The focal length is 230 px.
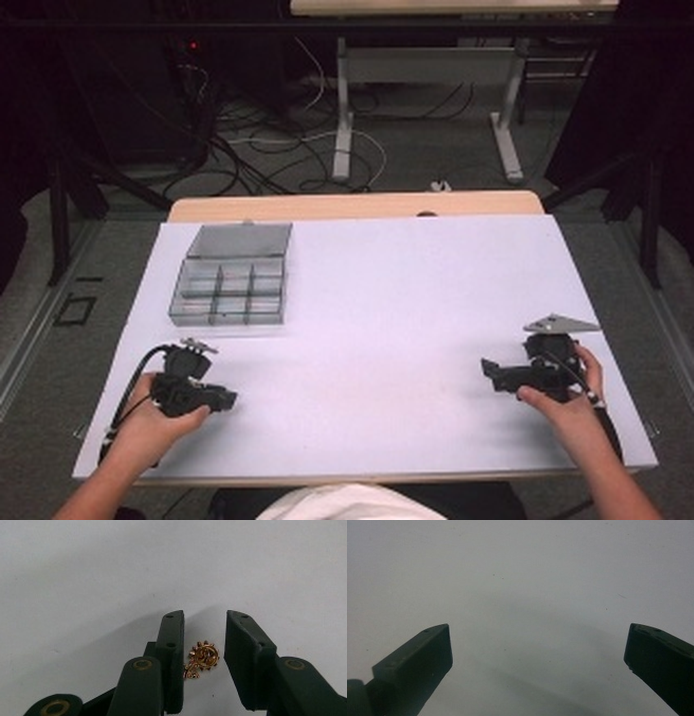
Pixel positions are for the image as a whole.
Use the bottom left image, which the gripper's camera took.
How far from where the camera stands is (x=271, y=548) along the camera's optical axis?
0.130 m

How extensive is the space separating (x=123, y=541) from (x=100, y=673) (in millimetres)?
66

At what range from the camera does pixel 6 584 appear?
11.0 centimetres

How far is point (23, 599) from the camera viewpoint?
0.362 feet

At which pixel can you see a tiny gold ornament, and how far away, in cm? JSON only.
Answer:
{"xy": [202, 659], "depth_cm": 11.5}

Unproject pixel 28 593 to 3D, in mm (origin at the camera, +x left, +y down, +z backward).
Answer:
(67, -11, -111)

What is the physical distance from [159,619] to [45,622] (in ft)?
0.173

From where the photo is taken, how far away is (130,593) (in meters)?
0.116

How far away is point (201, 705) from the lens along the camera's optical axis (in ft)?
0.369

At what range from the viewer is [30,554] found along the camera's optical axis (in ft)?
0.373

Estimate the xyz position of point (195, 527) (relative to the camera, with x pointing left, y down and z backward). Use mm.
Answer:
(-12, -49, -126)

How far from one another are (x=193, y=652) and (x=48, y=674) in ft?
0.222

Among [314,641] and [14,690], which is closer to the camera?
[14,690]

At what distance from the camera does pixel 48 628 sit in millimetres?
109

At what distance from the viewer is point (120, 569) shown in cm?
11.8

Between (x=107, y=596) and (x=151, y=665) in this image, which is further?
(x=107, y=596)

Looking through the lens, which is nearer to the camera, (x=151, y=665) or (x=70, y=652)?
(x=151, y=665)

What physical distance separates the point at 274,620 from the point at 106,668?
0.301 ft
